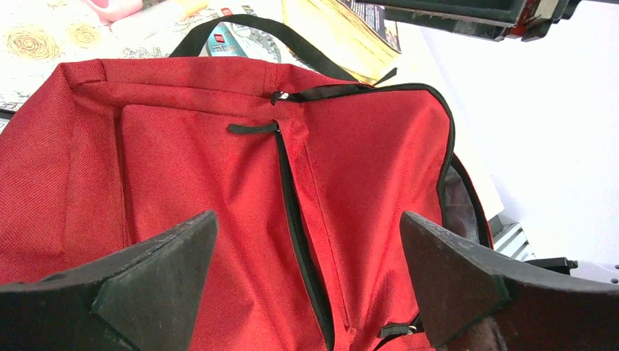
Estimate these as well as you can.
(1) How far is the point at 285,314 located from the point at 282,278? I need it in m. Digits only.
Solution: 0.031
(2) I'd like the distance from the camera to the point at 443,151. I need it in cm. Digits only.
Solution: 35.6
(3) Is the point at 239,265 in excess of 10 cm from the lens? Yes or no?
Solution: yes
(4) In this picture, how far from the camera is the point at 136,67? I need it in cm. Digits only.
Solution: 24.7
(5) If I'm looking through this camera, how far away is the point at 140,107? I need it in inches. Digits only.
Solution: 9.5
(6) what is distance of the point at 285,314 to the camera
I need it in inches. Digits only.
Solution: 10.6
